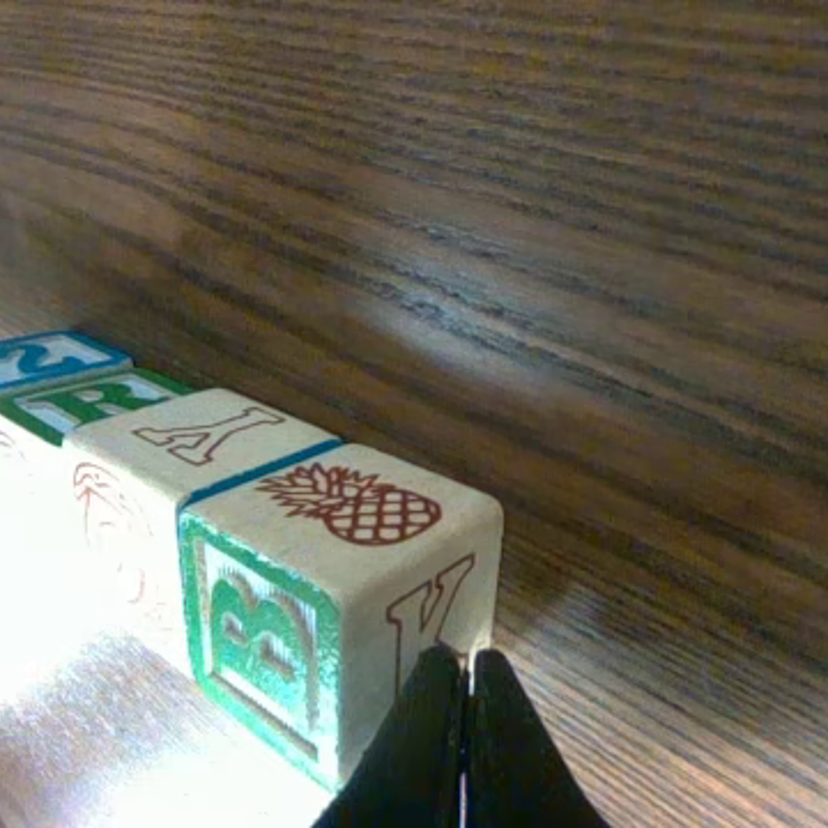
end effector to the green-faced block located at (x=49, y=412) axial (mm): 40
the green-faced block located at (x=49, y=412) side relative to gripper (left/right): left
